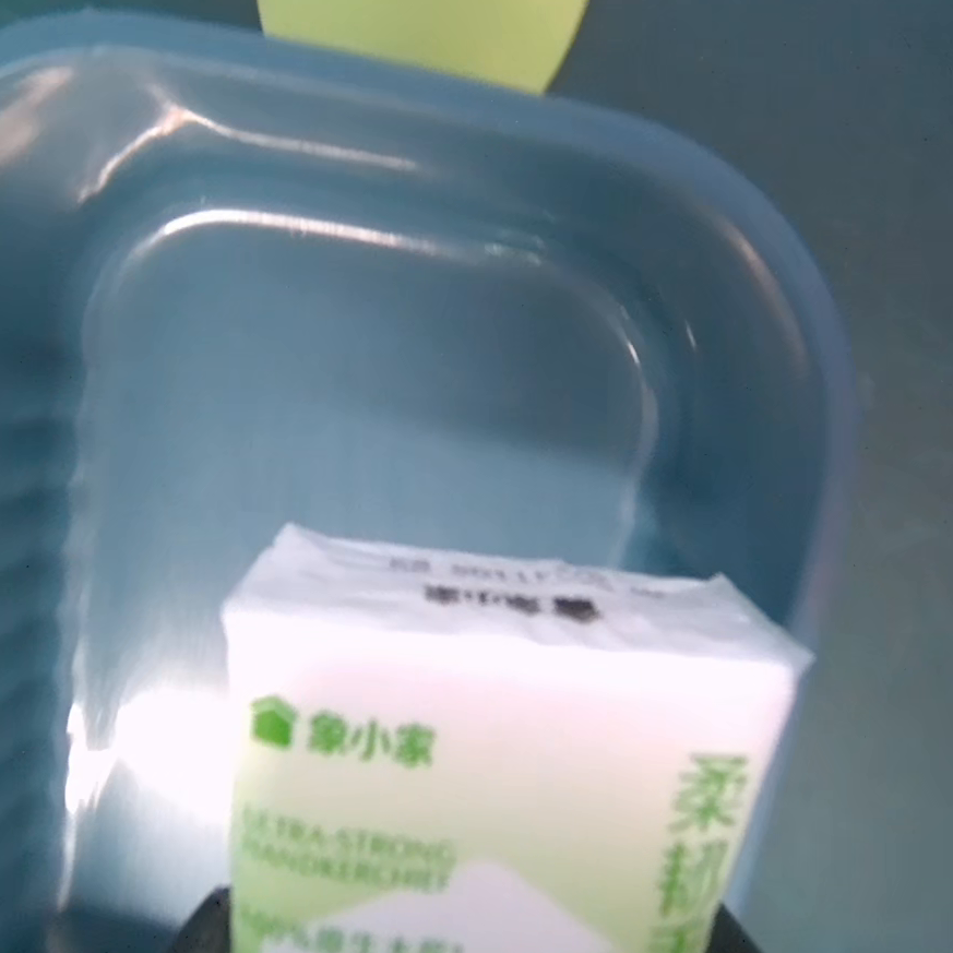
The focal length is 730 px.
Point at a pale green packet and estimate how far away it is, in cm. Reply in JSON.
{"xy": [515, 725], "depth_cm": 6.4}
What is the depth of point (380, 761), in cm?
6.4
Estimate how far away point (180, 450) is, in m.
0.18
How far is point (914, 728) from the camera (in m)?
0.20
